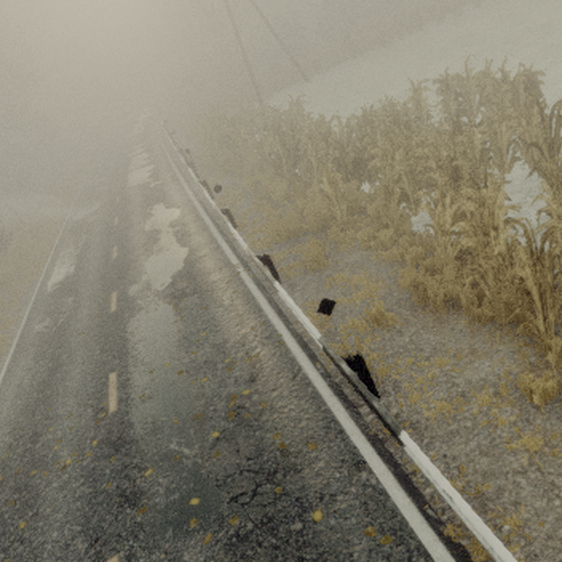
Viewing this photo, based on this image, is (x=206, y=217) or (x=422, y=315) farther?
(x=206, y=217)

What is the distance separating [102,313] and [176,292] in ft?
8.30

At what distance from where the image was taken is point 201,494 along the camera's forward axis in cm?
680

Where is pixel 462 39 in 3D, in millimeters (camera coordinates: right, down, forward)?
(9842, -12998, 29609)

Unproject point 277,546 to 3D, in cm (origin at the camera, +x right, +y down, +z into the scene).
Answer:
(-5, 310, 565)

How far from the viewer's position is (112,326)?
1329 cm

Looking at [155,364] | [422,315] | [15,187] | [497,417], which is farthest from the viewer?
[15,187]

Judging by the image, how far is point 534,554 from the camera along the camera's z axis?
187 inches

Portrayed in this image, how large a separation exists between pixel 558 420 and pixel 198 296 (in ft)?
28.8

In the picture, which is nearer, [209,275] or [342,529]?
[342,529]

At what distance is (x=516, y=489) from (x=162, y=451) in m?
5.19

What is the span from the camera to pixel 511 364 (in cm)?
699

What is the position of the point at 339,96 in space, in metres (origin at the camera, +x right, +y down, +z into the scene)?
(3.34, -10.55, 31.09)

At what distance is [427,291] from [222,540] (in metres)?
5.37

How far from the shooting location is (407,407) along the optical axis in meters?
7.05

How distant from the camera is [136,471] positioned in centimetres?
776

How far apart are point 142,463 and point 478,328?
5685 mm

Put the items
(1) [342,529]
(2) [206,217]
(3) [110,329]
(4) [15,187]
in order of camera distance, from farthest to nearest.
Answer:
(4) [15,187] → (2) [206,217] → (3) [110,329] → (1) [342,529]

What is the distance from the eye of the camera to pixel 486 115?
13921mm

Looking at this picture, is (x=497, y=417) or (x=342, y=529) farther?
(x=497, y=417)

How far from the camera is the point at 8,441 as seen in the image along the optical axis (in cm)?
1043
